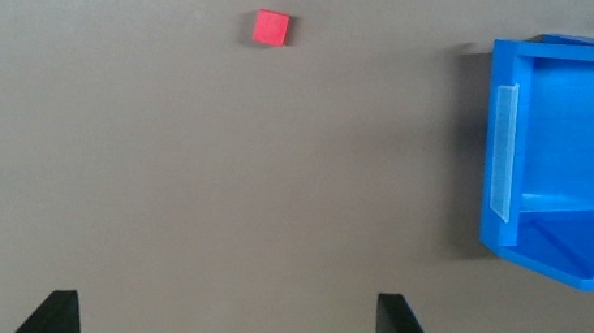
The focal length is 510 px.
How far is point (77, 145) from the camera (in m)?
0.62
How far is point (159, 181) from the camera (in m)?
0.63
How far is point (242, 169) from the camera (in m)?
0.62
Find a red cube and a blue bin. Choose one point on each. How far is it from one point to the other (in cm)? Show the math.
Red cube: pixel (272, 25), depth ≈ 55.2 cm
Blue bin: pixel (579, 155), depth ≈ 59.1 cm
Difference across the image ≈ 39.0 cm
Depth difference = 59.1 - 55.2 = 3.9 cm
Total distance = √(difference across the image² + depth difference²) = √(39.0² + 3.9²) = 39.2 cm
